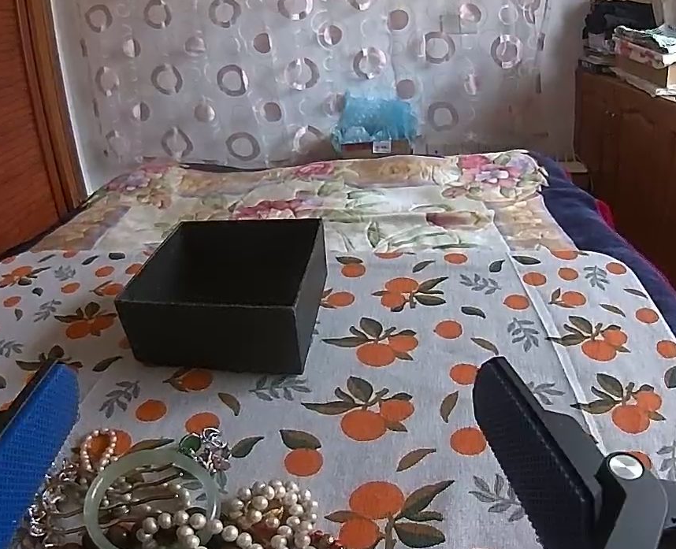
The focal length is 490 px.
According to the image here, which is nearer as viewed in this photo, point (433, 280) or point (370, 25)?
point (433, 280)

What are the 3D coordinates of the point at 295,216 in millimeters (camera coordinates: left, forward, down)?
(113, 1277, -154)

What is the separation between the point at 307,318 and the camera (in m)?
0.33

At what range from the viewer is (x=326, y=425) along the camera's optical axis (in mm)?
282

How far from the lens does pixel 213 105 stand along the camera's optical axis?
212.1cm

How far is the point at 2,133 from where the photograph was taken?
1.05m

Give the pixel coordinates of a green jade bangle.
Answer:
(154, 506)

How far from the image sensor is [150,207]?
133.8 cm

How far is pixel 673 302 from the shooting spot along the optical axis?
0.78m

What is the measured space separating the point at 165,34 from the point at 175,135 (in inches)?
19.75

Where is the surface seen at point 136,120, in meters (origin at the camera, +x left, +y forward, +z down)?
(0.984, 2.157, -0.751)

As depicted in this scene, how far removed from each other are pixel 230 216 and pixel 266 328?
3.441 ft

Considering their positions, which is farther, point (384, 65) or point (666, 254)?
point (384, 65)

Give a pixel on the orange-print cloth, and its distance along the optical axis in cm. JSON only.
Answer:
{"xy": [438, 407], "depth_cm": 28.8}

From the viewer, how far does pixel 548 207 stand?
1204mm

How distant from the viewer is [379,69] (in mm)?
2056

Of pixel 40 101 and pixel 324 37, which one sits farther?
pixel 324 37

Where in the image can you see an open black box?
(229, 295)

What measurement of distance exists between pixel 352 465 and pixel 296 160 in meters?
2.10

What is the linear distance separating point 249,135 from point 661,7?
2002 mm
